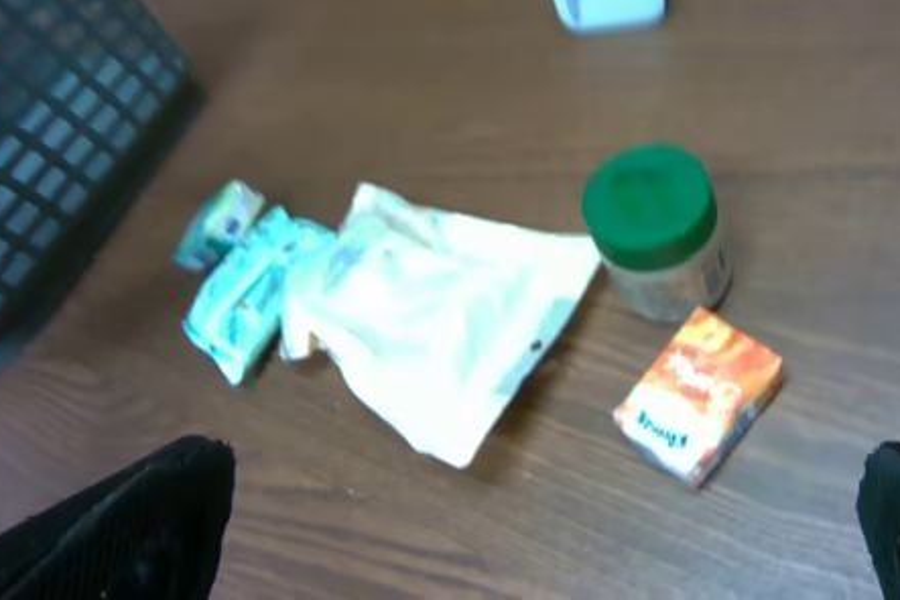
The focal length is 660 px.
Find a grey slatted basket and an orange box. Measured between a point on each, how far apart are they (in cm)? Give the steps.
Grey slatted basket: pixel (51, 94), depth ~ 55.4 cm
Orange box: pixel (701, 395), depth ~ 31.9 cm
Gap in the image plane ~ 53.3 cm
Depth gap = 55.4 - 31.9 = 23.5 cm
Total distance = sqrt(gap in the image plane**2 + depth gap**2) = sqrt(53.3**2 + 23.5**2) = 58.3 cm
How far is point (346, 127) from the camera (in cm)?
59.0
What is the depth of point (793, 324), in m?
0.354
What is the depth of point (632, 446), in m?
0.347
